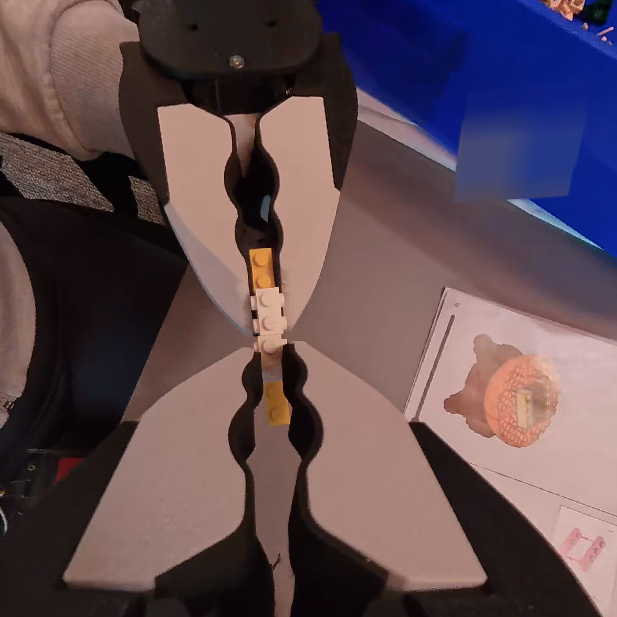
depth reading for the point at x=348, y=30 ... 26.4 cm
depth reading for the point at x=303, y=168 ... 17.1 cm
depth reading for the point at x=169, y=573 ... 5.6 cm
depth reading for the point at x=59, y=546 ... 5.9 cm
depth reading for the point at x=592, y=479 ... 24.8 cm
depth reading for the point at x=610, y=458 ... 25.1 cm
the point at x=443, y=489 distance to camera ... 7.5 cm
